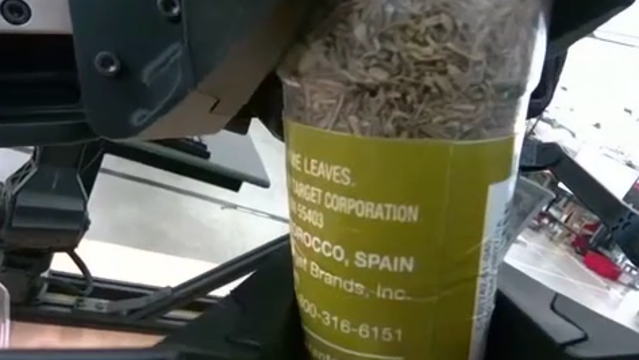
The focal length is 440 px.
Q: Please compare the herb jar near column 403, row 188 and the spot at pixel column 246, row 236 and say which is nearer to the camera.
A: the herb jar near column 403, row 188
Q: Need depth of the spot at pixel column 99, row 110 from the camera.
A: about 9 cm
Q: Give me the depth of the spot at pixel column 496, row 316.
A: about 7 cm
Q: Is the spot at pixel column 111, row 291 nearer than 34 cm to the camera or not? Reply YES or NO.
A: NO
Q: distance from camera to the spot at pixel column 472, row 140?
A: about 6 cm
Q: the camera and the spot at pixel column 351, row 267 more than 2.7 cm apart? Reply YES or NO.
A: YES
